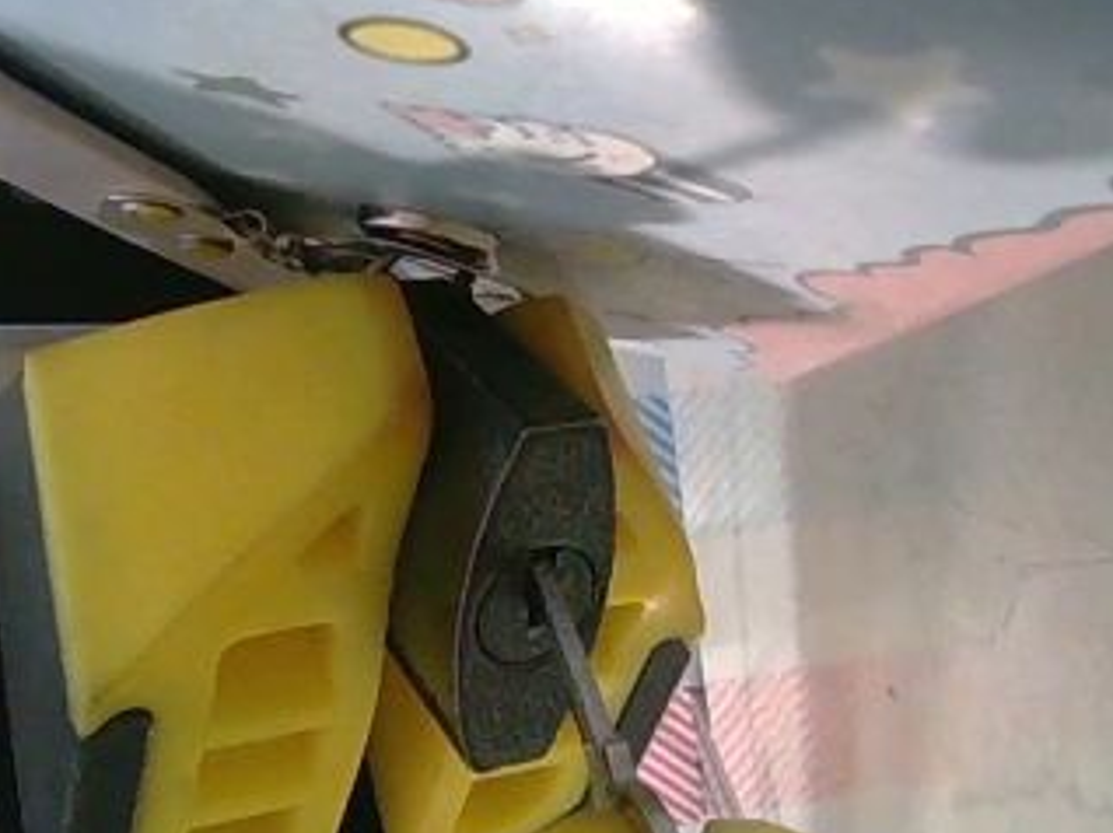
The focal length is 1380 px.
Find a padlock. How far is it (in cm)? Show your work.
Pixel: (491, 565)
Endpoints: (489, 775), (517, 321)
Apparent size = sqrt((517 - 489)^2 + (775 - 321)^2) = 455 px
Physical size ≈ 3.8 cm
Depth = focal length * physical size / apparent size = 1380 * 3.8 / 455 = 11.5 cm
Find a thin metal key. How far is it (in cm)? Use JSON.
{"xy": [579, 656], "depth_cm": 10.8}
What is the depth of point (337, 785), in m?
0.123
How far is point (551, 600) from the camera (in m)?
0.107
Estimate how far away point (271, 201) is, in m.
0.113
